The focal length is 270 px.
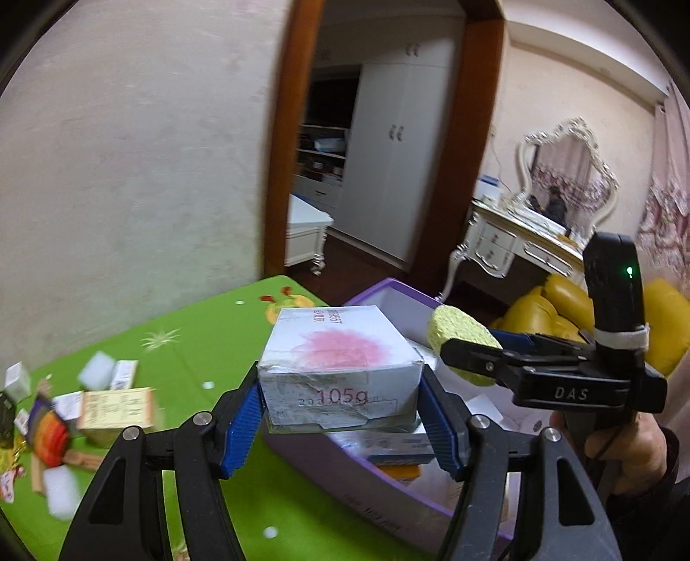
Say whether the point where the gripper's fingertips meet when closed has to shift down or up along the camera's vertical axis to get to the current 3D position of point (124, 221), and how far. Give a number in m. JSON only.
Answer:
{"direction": "up", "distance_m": 0.142}

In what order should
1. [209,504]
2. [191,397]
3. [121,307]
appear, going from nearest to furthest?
[209,504]
[191,397]
[121,307]

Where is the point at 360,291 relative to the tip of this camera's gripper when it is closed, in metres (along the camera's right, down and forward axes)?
(0.130, -0.067, 1.686)

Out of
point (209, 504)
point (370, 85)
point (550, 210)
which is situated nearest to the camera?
point (209, 504)

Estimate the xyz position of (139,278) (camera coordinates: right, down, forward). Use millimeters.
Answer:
(-324, -28, 337)

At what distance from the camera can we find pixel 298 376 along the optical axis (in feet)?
0.30

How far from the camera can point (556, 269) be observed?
3.848 ft

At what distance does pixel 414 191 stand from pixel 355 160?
2.000ft

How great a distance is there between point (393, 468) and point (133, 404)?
0.921 feet

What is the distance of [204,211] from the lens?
0.38 m

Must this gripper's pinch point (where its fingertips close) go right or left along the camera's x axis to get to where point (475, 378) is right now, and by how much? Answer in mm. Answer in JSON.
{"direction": "right", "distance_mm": 88}

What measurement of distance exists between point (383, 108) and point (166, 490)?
230.3cm

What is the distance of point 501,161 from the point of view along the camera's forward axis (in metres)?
1.37

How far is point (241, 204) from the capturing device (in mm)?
427

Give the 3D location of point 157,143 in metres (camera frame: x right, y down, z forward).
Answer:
(-0.258, -0.213, 0.259)

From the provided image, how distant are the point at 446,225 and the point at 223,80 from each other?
162.5 cm

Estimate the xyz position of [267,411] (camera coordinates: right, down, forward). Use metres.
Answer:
(-0.030, 0.047, 0.098)

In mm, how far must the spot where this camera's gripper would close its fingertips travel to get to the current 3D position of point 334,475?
131

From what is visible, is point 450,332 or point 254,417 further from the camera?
point 450,332

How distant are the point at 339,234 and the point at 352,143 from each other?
2.902ft

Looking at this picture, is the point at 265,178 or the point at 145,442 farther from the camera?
the point at 265,178

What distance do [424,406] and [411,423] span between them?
0.02 metres

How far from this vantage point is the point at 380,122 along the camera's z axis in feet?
5.78

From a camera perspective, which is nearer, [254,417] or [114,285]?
[254,417]

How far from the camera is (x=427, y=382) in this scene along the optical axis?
0.10 metres

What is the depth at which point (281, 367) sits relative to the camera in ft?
0.31

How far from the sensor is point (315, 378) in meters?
0.09
